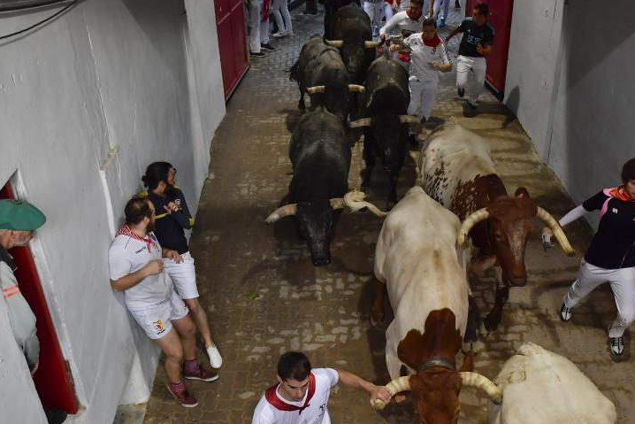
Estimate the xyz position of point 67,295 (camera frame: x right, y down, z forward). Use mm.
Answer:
(-1766, 591, 4699)

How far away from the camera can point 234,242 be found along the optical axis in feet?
28.7

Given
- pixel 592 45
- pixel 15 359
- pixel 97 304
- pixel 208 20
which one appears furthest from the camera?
pixel 208 20

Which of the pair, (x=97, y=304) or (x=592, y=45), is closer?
(x=97, y=304)

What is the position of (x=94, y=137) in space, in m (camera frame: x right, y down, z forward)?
(-1.80, -0.60, 5.39)

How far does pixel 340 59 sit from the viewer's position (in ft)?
39.0

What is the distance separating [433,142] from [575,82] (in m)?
2.60

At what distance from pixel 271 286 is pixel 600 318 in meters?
3.82

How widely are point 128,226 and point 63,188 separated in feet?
2.89

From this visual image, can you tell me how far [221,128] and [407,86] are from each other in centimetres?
357

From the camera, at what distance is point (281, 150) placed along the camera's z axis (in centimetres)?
1141

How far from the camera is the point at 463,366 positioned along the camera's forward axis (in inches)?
193

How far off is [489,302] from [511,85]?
640cm

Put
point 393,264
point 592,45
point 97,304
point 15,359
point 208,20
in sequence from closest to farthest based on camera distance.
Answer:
point 15,359
point 97,304
point 393,264
point 592,45
point 208,20

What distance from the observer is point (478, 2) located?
14.6 meters

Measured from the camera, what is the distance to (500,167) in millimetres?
10493

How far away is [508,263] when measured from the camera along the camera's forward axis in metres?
5.95

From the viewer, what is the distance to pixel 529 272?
26.0ft

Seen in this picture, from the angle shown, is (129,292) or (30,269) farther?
(129,292)

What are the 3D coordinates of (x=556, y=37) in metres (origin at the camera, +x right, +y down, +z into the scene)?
(3.74, -2.72, 10.06)

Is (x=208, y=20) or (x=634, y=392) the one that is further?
(x=208, y=20)

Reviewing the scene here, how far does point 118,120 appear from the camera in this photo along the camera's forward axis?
603 cm

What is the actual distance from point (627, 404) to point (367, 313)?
9.27 ft
